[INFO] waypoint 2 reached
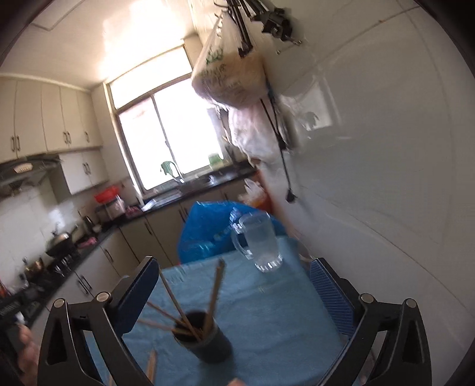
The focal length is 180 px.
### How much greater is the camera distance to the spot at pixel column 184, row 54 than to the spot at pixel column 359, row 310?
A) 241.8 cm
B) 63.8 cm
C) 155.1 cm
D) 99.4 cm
C

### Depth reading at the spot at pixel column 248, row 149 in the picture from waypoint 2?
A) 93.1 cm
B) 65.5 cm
B

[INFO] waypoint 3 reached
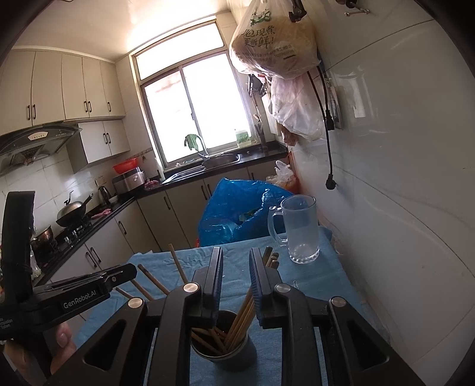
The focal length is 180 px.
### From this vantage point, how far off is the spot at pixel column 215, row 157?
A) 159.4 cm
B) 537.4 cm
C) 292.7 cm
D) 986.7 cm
A

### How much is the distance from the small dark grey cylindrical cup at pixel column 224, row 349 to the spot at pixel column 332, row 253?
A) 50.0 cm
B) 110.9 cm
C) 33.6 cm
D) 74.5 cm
C

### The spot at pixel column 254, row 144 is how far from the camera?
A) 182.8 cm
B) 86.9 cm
A

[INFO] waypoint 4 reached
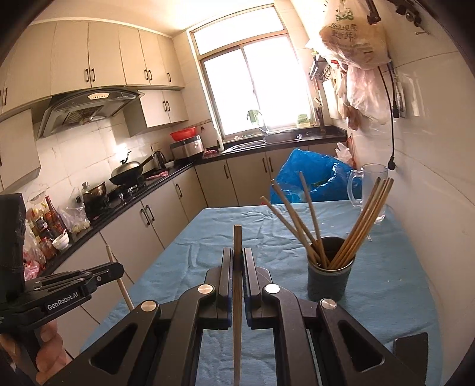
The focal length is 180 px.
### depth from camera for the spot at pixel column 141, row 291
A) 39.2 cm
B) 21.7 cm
A

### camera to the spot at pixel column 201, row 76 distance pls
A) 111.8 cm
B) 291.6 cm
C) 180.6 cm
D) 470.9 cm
C

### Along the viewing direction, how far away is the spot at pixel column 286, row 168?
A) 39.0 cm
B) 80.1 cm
B

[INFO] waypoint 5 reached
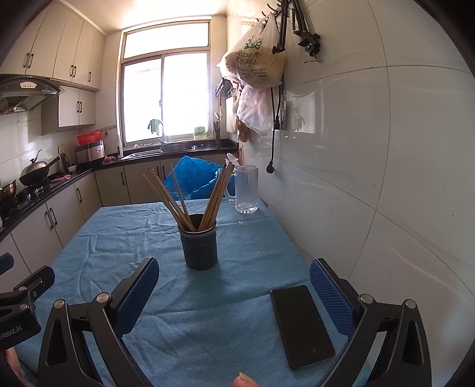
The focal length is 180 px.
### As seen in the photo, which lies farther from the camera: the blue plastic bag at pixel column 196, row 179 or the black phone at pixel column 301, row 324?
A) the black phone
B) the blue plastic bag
B

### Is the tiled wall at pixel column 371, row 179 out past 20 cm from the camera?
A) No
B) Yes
B

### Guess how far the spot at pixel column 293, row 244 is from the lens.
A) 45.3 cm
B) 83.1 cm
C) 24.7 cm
A

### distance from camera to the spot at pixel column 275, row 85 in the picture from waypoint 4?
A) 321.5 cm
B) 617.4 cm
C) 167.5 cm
C

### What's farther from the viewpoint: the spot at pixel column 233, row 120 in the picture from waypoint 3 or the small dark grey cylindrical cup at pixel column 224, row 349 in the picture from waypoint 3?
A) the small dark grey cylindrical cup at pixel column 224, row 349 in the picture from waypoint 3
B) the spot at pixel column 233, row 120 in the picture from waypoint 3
B

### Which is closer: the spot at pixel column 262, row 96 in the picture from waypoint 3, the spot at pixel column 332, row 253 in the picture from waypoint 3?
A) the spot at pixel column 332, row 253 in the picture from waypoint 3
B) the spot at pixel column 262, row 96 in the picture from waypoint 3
A

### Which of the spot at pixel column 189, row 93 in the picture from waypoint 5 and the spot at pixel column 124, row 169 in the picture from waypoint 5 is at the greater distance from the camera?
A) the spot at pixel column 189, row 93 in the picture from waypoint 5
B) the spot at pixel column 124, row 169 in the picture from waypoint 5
A

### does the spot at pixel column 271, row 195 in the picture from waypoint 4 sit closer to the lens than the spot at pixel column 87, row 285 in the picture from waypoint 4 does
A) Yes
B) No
B

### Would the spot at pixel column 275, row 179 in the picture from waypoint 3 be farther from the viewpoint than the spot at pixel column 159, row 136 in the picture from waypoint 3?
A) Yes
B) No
B

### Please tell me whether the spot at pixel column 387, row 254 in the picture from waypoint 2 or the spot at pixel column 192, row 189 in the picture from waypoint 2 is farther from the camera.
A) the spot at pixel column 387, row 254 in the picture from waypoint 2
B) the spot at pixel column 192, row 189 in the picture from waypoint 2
B

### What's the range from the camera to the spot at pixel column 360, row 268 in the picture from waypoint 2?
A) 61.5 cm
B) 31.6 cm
B

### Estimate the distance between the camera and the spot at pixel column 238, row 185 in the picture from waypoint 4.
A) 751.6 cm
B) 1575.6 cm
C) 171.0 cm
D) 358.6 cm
C

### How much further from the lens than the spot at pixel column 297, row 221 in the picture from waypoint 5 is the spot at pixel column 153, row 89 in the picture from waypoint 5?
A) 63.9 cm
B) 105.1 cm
B

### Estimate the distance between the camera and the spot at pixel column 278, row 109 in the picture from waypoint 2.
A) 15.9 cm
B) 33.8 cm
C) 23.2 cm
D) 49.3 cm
D

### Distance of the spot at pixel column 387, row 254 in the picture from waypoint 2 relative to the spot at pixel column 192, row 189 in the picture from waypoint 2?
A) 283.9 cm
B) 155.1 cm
B

